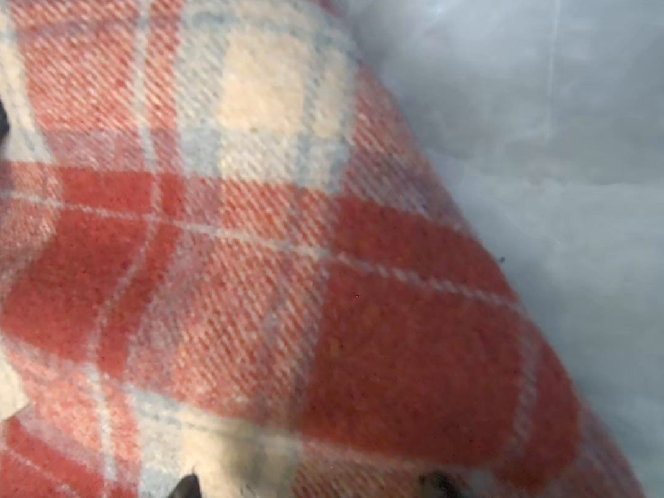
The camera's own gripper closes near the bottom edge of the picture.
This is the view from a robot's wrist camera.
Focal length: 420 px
- The cloth at 204,286: how do the jaws need to move on all three axes to get there?
- 25 millimeters left, 34 millimeters up, 29 millimeters forward
